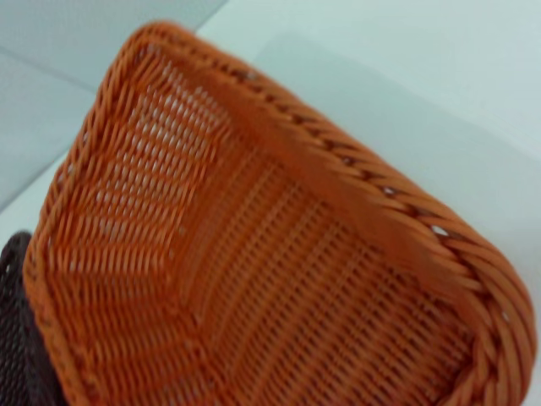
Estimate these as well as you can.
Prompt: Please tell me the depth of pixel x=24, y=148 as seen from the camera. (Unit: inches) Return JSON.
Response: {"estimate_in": 24.2}

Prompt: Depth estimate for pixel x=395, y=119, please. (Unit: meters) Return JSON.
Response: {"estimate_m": 0.320}

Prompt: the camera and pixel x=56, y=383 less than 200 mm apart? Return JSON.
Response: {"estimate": false}

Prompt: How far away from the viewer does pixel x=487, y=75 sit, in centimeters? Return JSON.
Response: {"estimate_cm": 28.6}

